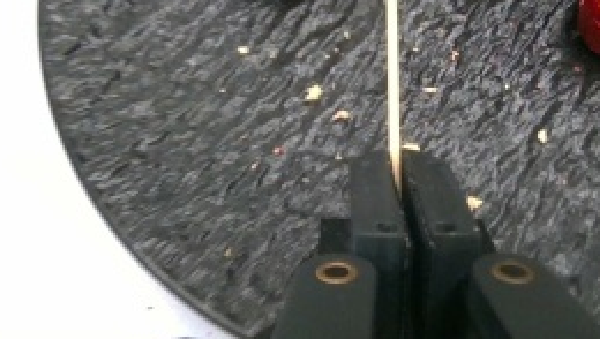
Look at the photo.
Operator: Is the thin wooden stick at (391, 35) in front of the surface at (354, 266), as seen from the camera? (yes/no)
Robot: No.
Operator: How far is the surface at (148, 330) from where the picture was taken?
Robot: The camera is 13.4cm from the surface at (148, 330).
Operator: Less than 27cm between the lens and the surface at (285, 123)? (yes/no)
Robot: Yes.
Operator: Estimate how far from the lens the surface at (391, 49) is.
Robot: 13.6cm from the camera.
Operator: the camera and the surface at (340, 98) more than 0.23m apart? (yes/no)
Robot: No.
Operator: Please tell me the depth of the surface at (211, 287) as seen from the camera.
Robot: Estimated at 11.3cm.
